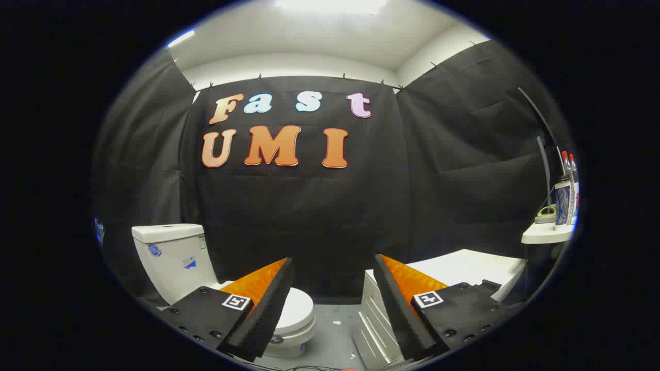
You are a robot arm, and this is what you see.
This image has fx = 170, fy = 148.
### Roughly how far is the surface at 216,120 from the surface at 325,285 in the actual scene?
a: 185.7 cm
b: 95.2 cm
a

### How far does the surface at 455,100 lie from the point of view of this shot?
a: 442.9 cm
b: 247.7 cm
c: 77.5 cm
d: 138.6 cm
c

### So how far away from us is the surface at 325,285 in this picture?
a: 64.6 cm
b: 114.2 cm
b

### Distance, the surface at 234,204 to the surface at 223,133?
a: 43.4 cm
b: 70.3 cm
b

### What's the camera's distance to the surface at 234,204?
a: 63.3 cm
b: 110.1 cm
b

